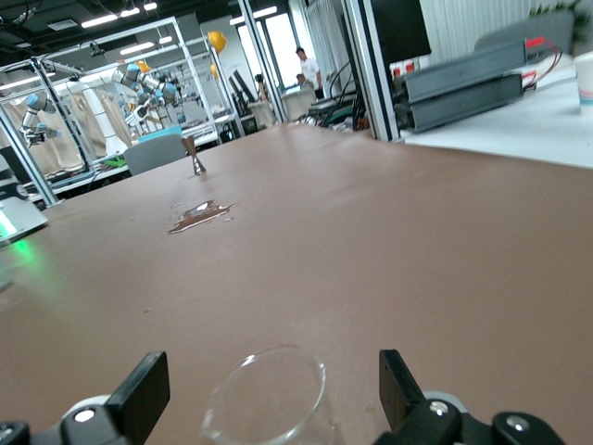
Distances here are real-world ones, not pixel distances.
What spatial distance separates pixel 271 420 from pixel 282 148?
93.4 centimetres

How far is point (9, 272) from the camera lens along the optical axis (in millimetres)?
709

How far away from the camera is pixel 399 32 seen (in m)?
1.035

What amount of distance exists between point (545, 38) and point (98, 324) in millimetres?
2120

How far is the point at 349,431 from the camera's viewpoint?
18.2 cm

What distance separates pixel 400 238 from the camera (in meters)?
0.351

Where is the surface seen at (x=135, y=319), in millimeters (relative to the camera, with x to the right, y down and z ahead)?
(-166, 97, 364)

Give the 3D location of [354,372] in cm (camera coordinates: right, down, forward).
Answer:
(3.4, 9.0, 21.7)

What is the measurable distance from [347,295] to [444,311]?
7.7 centimetres

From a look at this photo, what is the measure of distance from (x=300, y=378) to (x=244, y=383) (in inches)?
1.57

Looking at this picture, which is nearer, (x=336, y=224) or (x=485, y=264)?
(x=485, y=264)

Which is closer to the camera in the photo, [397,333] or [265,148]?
[397,333]

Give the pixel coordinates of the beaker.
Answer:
[269, 397]

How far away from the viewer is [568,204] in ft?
1.028

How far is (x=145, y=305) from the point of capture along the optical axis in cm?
38.8

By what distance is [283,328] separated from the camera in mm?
277

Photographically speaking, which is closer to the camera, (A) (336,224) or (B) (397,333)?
(B) (397,333)

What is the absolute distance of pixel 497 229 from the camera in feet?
1.023

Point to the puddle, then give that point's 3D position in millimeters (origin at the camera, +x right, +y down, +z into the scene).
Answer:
[199, 215], at (-182, -16, 658)
